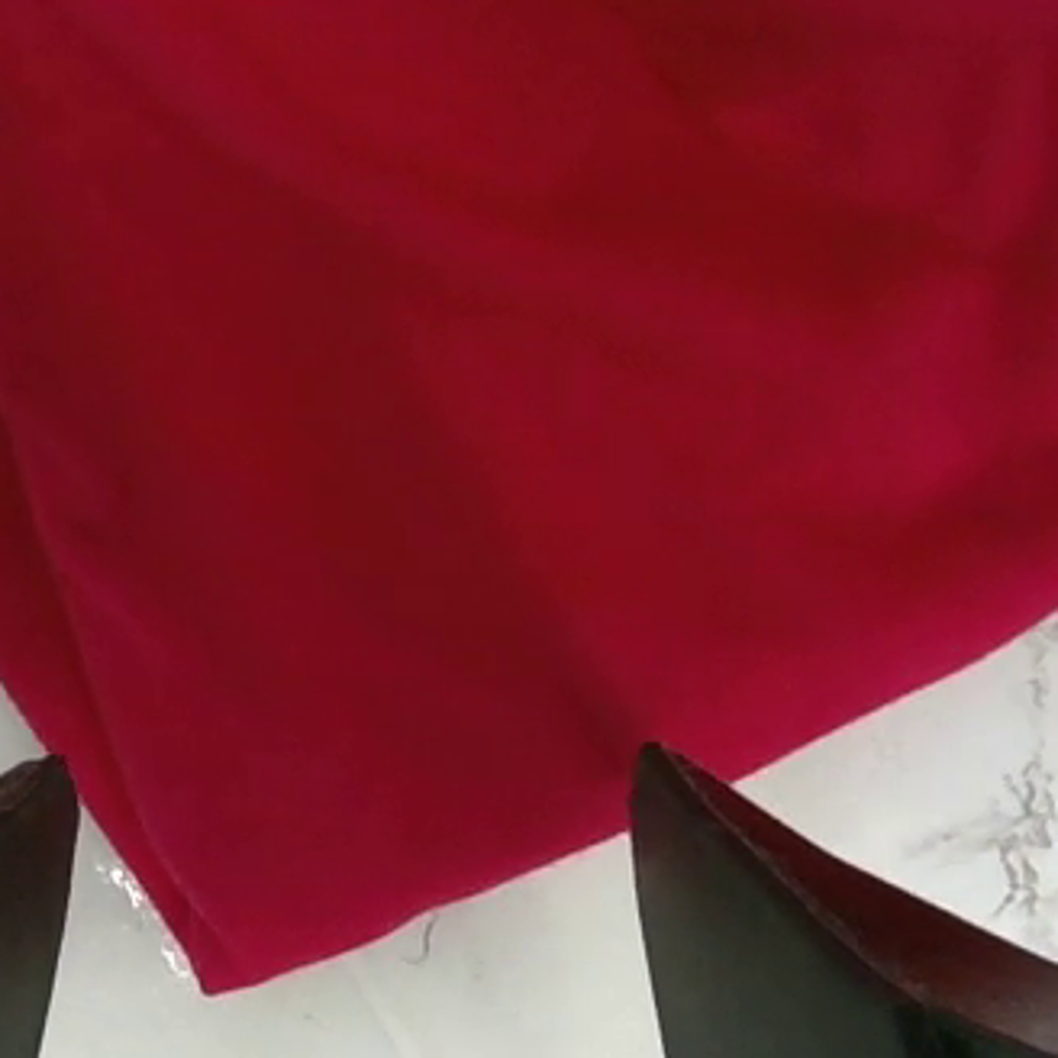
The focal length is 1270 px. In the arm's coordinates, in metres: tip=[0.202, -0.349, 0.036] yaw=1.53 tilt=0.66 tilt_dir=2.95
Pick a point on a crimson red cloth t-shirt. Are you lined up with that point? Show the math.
Crimson red cloth t-shirt: pixel (440, 333)
Spot straight below the gripper: (336, 757)
Error right in the image ~ 0.013 m
Error up in the image ~ 0.053 m
Image right, in the arm's axes = (cos(yaw), sin(yaw)) = (cos(1.53), sin(1.53)) = (0.041, 0.999)
Image up, in the arm's axes = (-sin(yaw), cos(yaw)) = (-0.999, 0.041)
Move = error right * image right + error up * image up = 0.013 * (0.041, 0.999) + 0.053 * (-0.999, 0.041) = (-0.052, 0.015) m
Target = tip + move = (0.202, -0.349) + (-0.052, 0.015) = (0.150, -0.334) m
Distance to move = sqrt((-0.052)**2 + 0.015**2) = 0.054 m
Lined up (within 0.02 m)? 0.054 >= 0.02, so no
